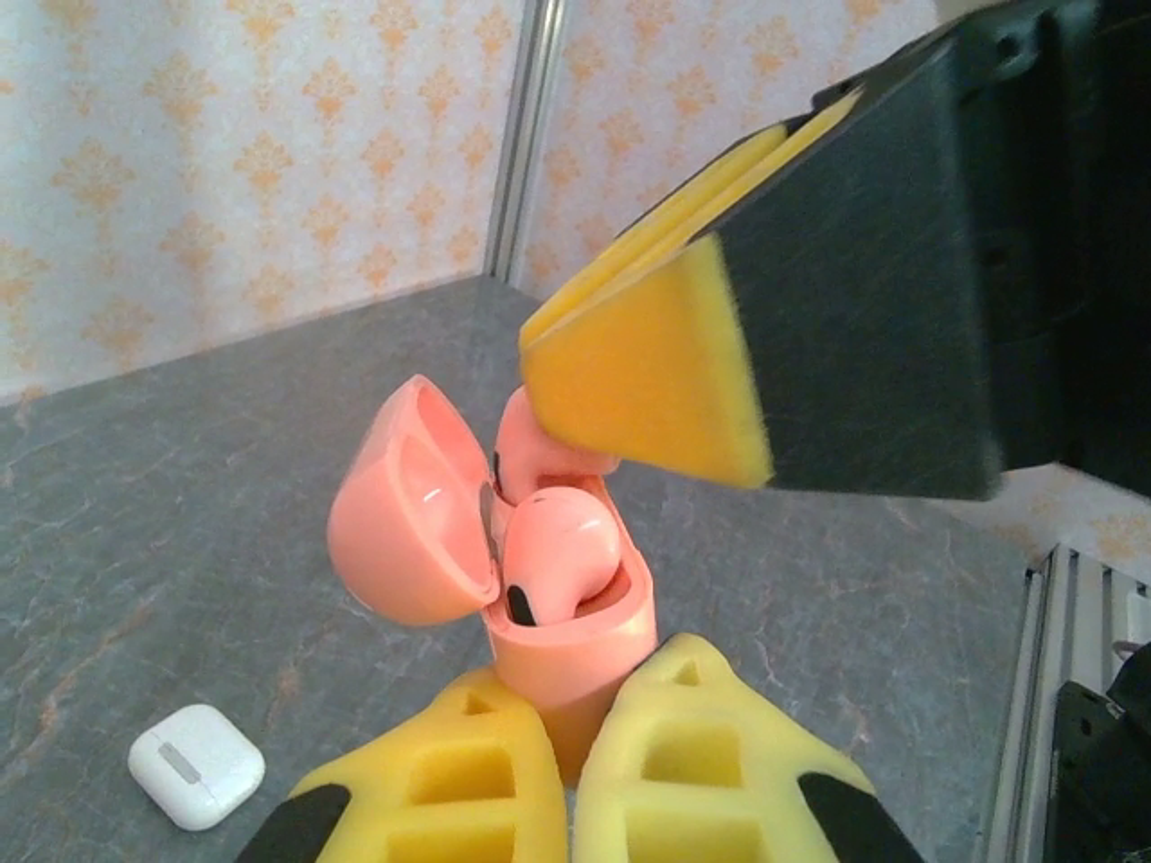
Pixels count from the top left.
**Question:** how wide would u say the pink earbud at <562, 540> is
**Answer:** 1.4 cm, roughly.

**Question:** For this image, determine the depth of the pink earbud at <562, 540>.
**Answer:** The pink earbud at <562, 540> sits about 8.4 cm away.

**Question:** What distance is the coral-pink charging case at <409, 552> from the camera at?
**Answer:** About 7.3 cm from the camera.

